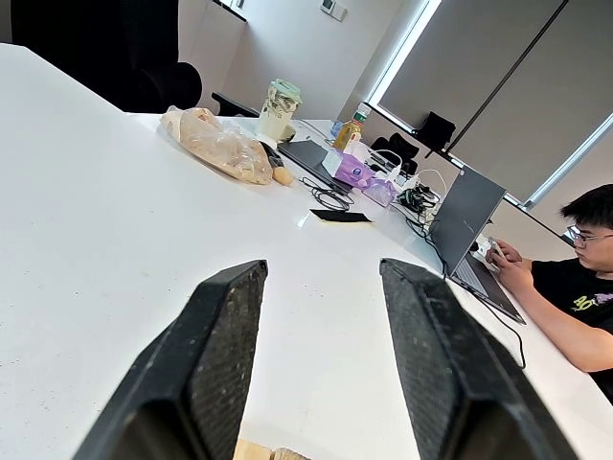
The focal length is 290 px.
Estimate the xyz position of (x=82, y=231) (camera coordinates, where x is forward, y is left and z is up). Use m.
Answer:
(0.264, 0.212, 0.016)

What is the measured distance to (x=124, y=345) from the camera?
0.685 feet

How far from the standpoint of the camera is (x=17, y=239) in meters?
0.23

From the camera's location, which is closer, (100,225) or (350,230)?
(100,225)

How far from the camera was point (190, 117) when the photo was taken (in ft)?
1.67

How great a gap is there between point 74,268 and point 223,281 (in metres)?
0.23

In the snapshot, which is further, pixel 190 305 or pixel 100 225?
pixel 100 225

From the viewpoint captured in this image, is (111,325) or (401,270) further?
(111,325)

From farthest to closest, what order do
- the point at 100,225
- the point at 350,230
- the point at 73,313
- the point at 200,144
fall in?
the point at 350,230
the point at 200,144
the point at 100,225
the point at 73,313

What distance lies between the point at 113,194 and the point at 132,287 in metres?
0.14

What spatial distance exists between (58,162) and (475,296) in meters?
0.82

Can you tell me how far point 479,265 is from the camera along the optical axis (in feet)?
3.21

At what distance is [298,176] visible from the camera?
2.346 ft

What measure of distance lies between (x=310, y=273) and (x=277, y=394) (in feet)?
0.63

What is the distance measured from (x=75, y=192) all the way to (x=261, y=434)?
0.29 meters

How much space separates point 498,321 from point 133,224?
0.75 m

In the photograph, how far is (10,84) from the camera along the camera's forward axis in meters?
0.38

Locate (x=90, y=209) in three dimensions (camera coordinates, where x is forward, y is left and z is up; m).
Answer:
(0.289, 0.224, 0.039)

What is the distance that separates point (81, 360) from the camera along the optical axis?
0.618 ft

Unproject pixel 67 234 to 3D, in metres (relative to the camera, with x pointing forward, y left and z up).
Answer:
(0.254, 0.217, 0.013)

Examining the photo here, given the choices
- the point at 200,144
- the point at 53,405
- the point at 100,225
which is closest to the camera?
the point at 53,405

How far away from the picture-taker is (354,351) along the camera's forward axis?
335 millimetres

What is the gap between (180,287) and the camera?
0.901 ft
